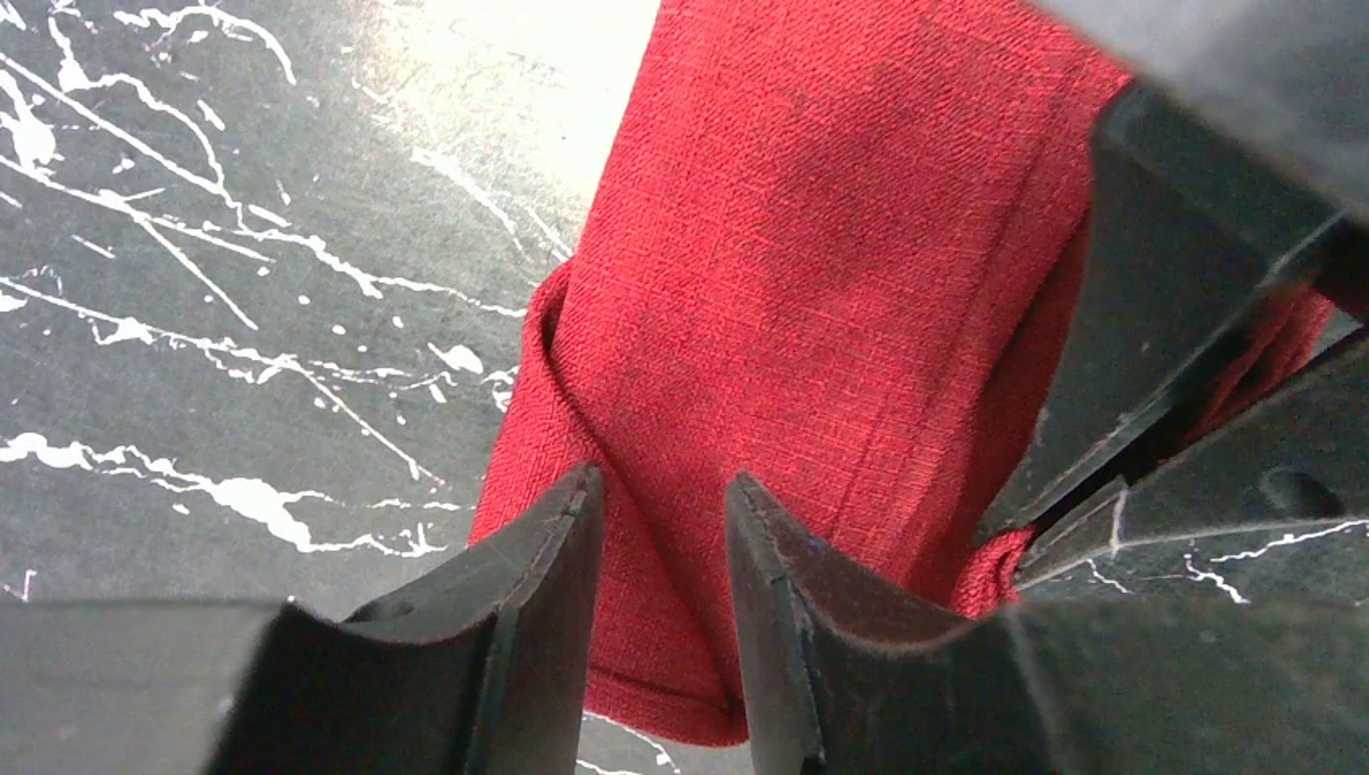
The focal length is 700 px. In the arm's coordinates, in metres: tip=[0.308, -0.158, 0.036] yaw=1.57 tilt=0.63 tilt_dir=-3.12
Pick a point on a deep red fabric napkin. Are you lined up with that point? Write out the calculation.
Deep red fabric napkin: at (801, 315)
Going straight down, the gripper lands at: (661, 465)
Offset right in the picture ≈ 0.031 m
Offset up in the picture ≈ 0.033 m
Picture right, in the arm's axes = (cos(yaw), sin(yaw)) = (cos(1.57), sin(1.57)) = (0.001, 1.000)
Picture up, in the arm's axes = (-sin(yaw), cos(yaw)) = (-1.000, 0.001)
Move = offset right · picture right + offset up · picture up = 0.031 · (0.001, 1.000) + 0.033 · (-1.000, 0.001) = (-0.033, 0.031) m
New position = tip + move = (0.308, -0.158) + (-0.033, 0.031) = (0.275, -0.127) m
Length of the move = √((-0.033)² + 0.031²) = 0.045 m
Lined up (within 0.02 m)? 0.045 ≥ 0.02, so no
